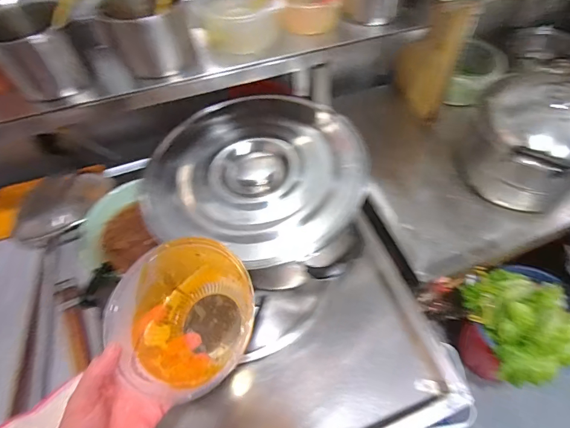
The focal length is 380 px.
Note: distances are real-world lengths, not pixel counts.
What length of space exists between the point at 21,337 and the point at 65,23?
48.6 centimetres

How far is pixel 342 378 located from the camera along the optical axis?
0.598m

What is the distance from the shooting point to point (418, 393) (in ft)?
1.842

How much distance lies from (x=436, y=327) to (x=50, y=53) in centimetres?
132.9

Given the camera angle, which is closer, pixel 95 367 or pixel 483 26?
pixel 95 367

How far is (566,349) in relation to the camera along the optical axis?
0.947 meters

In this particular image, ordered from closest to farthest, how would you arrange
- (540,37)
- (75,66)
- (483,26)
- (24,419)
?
(24,419) < (75,66) < (540,37) < (483,26)

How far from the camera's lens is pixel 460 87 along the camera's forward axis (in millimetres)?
826

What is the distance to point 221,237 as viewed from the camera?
1.996 feet

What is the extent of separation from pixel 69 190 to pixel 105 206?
0.275 ft

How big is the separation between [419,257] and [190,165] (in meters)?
0.415

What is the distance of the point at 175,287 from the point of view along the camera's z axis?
0.429m

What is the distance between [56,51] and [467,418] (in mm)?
1206

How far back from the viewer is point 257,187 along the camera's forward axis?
0.643m

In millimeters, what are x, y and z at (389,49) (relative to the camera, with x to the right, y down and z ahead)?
(264, -414, 945)

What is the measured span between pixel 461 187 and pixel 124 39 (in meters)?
0.651

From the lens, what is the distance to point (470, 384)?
4.169 ft

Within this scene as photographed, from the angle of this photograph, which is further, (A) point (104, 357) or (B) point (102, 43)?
(B) point (102, 43)

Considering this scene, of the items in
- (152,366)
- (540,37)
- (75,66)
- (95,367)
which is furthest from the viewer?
(540,37)

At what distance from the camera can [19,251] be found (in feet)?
2.365

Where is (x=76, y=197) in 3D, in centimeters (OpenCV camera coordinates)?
(-36.7, -2.9, 71.5)

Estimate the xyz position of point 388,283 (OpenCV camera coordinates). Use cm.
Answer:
(18.1, 12.0, 65.2)

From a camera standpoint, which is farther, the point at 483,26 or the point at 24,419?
the point at 483,26
